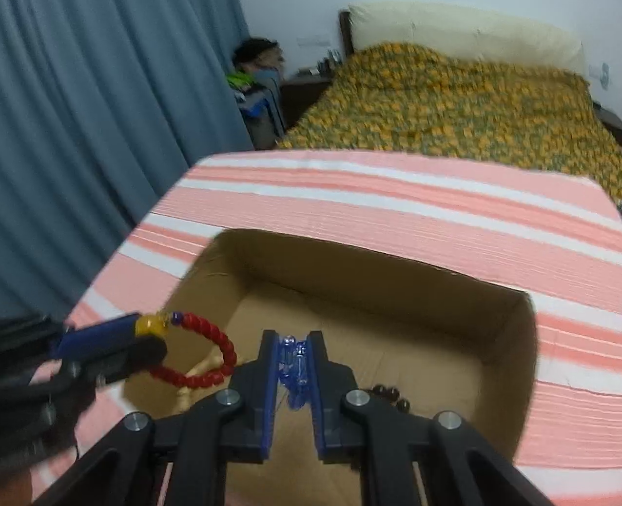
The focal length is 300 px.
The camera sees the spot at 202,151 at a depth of 1644 mm.
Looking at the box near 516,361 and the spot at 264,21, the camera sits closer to the box near 516,361.
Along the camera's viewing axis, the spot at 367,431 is 66 mm out.
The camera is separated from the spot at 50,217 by 899 mm.
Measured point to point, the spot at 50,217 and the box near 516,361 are 1459 mm apart.
